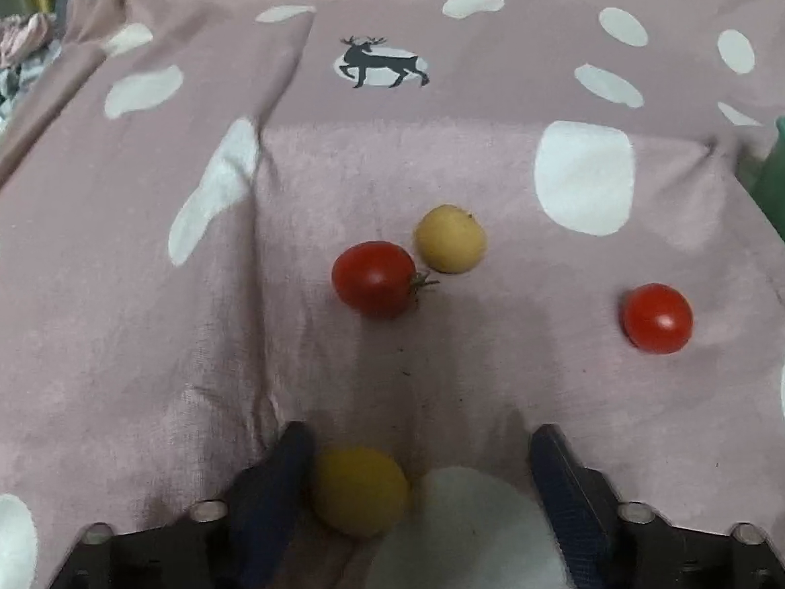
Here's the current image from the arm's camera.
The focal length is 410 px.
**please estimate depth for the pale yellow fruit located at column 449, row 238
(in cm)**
That's 15 cm.

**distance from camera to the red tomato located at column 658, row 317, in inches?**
The red tomato located at column 658, row 317 sits about 6 in away.

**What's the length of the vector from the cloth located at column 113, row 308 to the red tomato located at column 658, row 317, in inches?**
Close to 9 in.

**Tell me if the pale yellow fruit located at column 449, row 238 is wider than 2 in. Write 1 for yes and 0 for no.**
0

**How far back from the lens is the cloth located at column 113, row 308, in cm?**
Somewhere near 14 cm.

